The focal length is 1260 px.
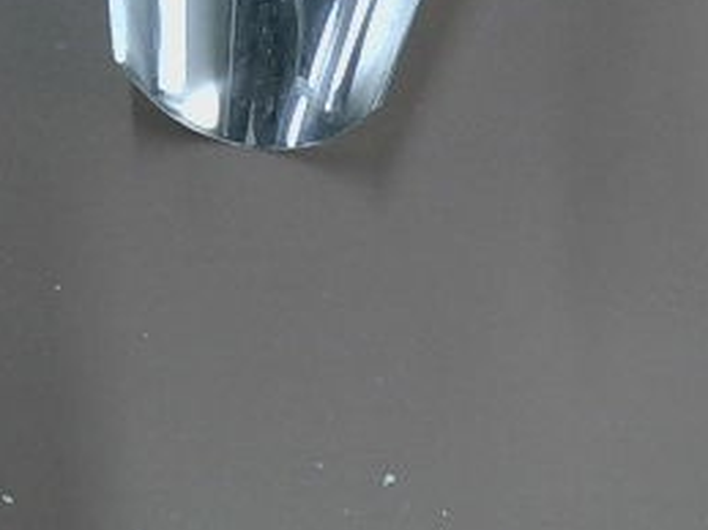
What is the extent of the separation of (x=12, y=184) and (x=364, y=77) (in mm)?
99

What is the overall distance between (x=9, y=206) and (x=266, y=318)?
7.5 cm

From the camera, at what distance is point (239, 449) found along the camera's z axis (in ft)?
1.119

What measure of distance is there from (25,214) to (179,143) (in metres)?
0.045

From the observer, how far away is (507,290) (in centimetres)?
34.5

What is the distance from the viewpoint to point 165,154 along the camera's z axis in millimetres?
345

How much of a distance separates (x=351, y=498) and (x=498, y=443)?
0.142ft

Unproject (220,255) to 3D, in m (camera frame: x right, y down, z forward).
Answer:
(-0.036, -0.002, 0.344)

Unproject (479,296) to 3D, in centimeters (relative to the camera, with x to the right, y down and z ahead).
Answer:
(3.4, 0.9, 34.5)

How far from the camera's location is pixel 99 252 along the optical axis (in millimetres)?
343

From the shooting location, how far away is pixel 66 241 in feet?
1.125

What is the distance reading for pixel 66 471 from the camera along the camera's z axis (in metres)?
0.340

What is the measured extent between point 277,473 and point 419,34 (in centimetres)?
12.5

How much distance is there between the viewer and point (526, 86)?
1.142ft

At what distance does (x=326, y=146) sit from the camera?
0.346 meters

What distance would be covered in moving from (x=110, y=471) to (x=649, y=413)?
148 millimetres

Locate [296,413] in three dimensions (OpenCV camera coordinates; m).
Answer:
(-0.016, 0.041, 0.342)

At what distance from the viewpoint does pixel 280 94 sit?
33.0cm
